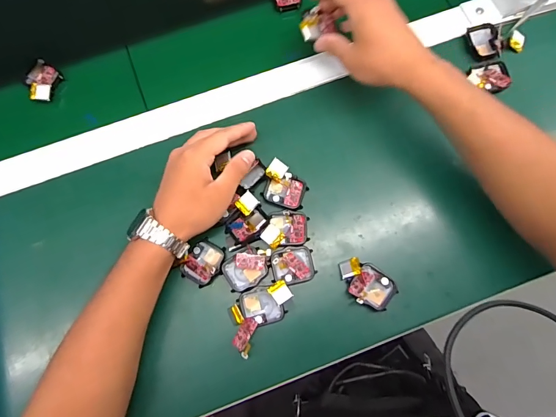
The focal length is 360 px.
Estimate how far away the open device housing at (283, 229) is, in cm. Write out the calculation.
Edge pixels: (259, 235), (307, 234)
Physical size ~ 5.2 cm
Size in pixels = sqrt((307 - 259)**2 + (235 - 234)**2) = 48 px
Distance from the camera = focal length * physical size / size in pixels = 360 * 5.2 / 48 = 39.0 cm
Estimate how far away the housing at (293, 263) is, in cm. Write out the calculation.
Edge pixels: (271, 265), (314, 265)
Physical size ~ 4.6 cm
Size in pixels = 314 - 271 = 43 px
Distance from the camera = focal length * physical size / size in pixels = 360 * 4.6 / 43 = 38.5 cm
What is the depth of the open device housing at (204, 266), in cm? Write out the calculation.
Edge pixels: (216, 244), (191, 280)
Physical size ~ 4.6 cm
Size in pixels = sqrt((216 - 191)**2 + (280 - 244)**2) = 44 px
Distance from the camera = focal length * physical size / size in pixels = 360 * 4.6 / 44 = 37.6 cm
